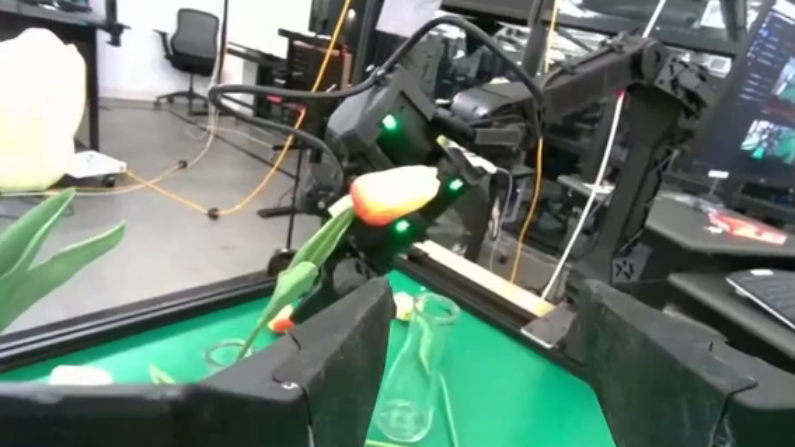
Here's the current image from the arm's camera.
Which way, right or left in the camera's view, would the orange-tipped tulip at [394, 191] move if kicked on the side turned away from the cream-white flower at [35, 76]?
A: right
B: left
B
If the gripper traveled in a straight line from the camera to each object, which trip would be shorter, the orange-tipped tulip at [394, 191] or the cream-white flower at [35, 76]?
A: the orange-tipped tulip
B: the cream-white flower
B
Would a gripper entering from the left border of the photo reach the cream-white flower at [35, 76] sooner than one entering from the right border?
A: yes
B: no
A
